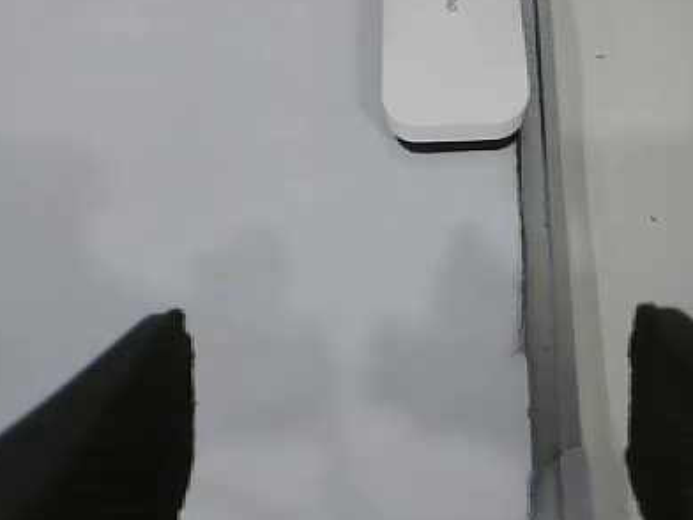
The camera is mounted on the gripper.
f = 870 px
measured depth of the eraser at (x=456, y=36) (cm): 35
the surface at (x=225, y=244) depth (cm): 35
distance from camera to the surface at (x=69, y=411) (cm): 9
